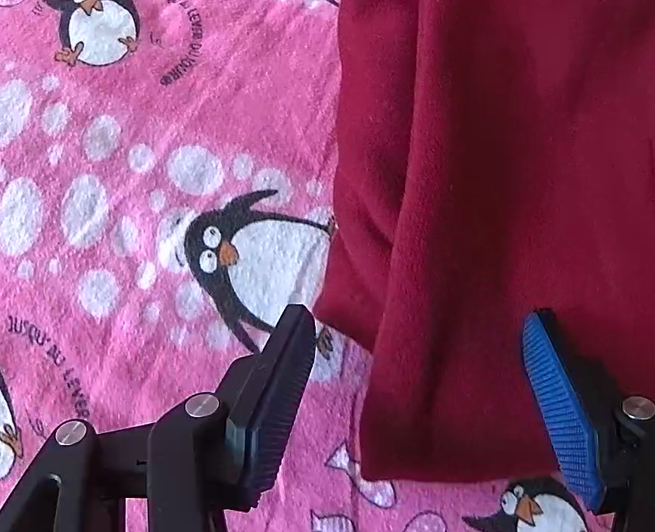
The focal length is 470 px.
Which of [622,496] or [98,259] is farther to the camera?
[98,259]

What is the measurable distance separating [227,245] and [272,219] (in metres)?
0.018

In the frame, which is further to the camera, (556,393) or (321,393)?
(321,393)

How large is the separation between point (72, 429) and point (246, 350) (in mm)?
67

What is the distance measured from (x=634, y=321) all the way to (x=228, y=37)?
6.91 inches

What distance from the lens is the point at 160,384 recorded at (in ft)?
0.424

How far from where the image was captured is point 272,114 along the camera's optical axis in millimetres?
160

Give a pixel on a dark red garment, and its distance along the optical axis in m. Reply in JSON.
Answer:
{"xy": [606, 137], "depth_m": 0.130}

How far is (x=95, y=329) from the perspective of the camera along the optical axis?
127mm

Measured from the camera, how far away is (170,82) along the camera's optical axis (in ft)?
0.497

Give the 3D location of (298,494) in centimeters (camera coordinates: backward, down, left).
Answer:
(-12.9, 6.8, 1.1)

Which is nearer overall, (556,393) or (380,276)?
(556,393)

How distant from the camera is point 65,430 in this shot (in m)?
0.077

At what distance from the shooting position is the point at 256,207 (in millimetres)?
151

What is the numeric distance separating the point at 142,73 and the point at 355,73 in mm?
77

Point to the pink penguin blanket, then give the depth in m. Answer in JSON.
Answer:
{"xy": [45, 137], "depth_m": 0.133}

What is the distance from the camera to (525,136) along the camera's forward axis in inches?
5.07

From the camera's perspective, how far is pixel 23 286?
123mm

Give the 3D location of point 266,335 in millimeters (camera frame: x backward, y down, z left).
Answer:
(-142, 21, 19)
